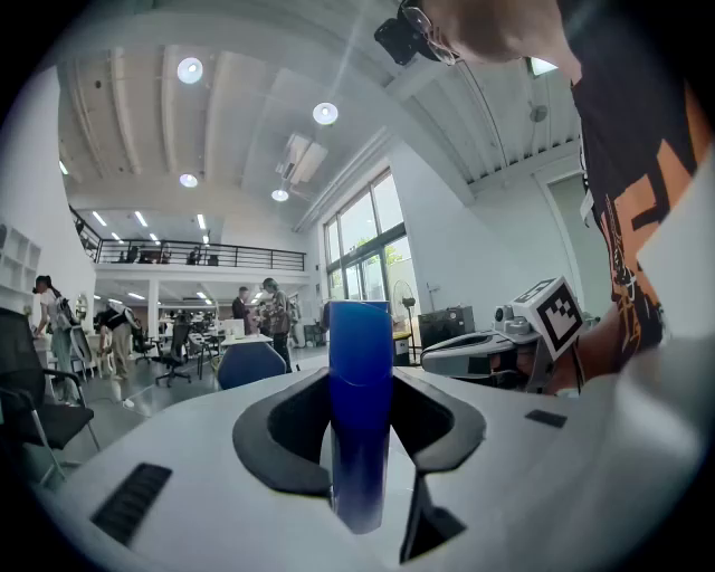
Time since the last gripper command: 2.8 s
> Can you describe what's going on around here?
This is a bright, open workspace with a high white ceiling, tall windows and a railed upper level. Several people are standing around desks and chairs in the background, while someone in a dark shirt with an orange print is close by on the right. In front, a black gripper is around a blue cylindrical object.
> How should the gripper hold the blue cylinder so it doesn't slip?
Around its sides, gently but firmly.
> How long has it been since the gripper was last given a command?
It has been 2.8 seconds since the last gripper command.
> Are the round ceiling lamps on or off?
They are on.
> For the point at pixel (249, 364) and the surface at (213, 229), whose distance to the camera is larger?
Between the point at pixel (249, 364) and the surface at (213, 229), the one lying at greater depth is the surface at (213, 229).
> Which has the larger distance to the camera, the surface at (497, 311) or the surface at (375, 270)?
Of the surface at (497, 311) and the surface at (375, 270), the one farther from the camera is the surface at (375, 270).
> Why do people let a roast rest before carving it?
Resting helps the meat hold on to its juices, so less runs out when it's cut.
